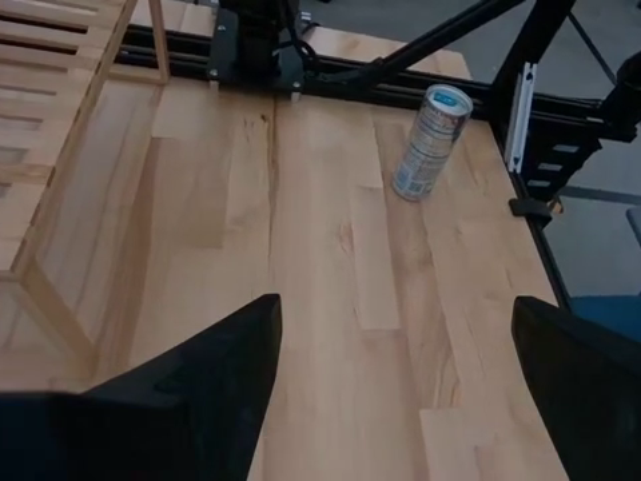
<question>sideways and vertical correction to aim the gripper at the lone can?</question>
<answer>5.4 cm to the right / 0.2 cm up</answer>
